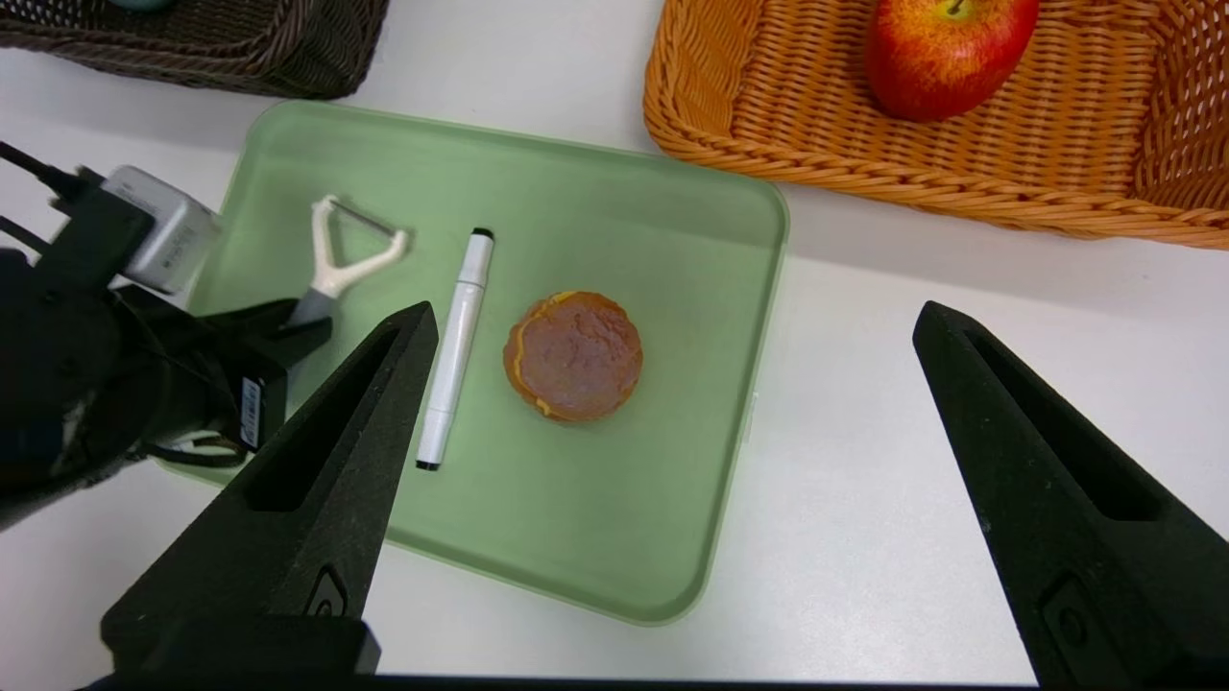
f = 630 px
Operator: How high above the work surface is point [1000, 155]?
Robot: Measured up from the work surface, point [1000, 155] is at 1.5 cm.
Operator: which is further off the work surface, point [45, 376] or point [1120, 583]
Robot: The one that's higher is point [1120, 583].
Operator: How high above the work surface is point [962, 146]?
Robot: Relative to the work surface, the height of point [962, 146] is 1.5 cm.
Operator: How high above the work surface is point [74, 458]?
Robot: Relative to the work surface, the height of point [74, 458] is 15.9 cm.
